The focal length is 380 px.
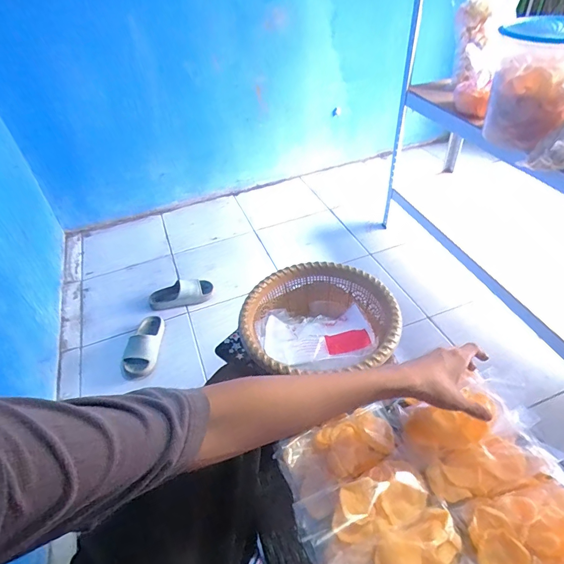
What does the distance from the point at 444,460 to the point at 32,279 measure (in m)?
1.383

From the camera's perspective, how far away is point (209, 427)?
358mm

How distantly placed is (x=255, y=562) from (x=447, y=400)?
21.23 inches

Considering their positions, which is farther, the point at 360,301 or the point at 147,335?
the point at 147,335

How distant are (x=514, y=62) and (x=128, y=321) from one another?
147.3 centimetres

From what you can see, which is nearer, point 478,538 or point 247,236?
point 478,538

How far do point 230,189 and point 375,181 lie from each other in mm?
804

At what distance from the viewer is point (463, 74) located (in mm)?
1242

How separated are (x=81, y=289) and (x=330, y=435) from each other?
4.644 feet

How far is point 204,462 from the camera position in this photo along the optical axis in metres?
0.370

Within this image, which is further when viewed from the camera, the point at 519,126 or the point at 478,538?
the point at 519,126

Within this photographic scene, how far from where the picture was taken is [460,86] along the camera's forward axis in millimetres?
1221

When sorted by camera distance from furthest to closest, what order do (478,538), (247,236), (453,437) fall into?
(247,236) > (453,437) > (478,538)

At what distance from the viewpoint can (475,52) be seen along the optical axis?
1.196m

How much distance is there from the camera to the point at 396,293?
152.9cm

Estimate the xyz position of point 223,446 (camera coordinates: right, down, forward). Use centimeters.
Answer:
(-5.6, 16.0, 37.2)

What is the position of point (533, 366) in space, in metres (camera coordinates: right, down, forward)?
(0.813, 0.275, 1.242)

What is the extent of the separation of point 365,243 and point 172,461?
1.541 m

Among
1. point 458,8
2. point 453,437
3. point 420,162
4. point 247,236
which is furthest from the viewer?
point 420,162

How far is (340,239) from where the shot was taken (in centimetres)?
176.2

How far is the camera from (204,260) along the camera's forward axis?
1.773m

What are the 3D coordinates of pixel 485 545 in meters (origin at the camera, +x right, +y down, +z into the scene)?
(0.255, 0.330, 0.480)

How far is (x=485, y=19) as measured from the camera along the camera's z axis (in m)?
1.247
